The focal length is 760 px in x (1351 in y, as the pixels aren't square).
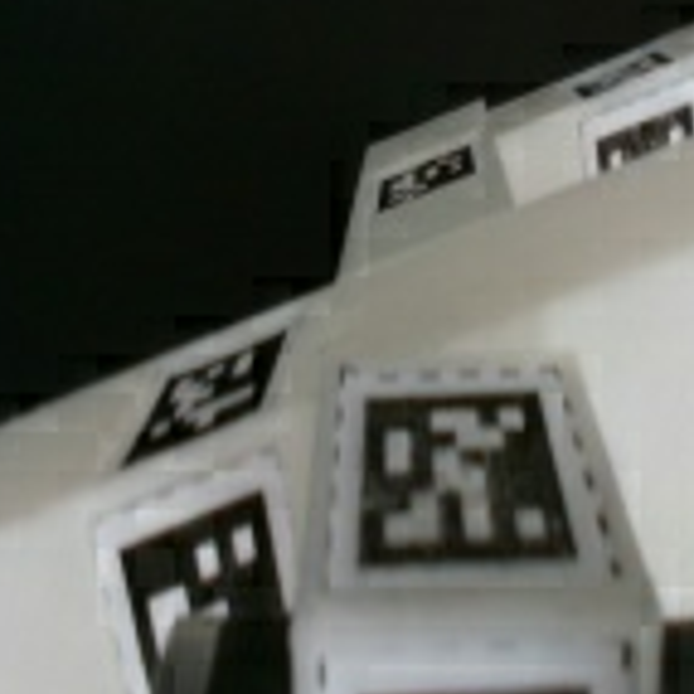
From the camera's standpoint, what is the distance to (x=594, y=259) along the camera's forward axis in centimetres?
9.5

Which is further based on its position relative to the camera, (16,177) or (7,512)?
(16,177)

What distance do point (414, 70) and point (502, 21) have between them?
0.073ft

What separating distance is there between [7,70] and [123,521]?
0.119 meters

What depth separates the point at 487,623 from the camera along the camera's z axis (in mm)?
62

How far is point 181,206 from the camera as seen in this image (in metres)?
0.199

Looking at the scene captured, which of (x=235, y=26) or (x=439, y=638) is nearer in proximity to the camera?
(x=439, y=638)

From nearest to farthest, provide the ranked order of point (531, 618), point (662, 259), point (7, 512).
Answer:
point (531, 618)
point (662, 259)
point (7, 512)

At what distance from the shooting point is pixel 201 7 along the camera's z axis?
7.44 inches

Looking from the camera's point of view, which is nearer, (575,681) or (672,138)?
(575,681)

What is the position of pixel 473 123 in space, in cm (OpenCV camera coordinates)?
(2.8, -2.8, 16.7)

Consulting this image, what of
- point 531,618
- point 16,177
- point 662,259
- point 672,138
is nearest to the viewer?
point 531,618

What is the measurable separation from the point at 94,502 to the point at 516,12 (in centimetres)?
12.1

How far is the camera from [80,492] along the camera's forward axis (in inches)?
4.17

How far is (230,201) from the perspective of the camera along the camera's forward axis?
0.646 ft

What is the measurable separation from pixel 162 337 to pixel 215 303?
15mm

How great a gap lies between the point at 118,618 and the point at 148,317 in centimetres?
10.3

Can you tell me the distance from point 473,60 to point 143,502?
0.365 feet

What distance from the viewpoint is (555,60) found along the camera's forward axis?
0.182 m

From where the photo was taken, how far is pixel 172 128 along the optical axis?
0.641ft

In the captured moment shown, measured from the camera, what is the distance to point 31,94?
0.646 ft

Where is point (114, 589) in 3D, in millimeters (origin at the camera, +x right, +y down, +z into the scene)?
(-31, 18, 106)

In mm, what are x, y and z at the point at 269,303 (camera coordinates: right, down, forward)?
(-20, -6, 201)
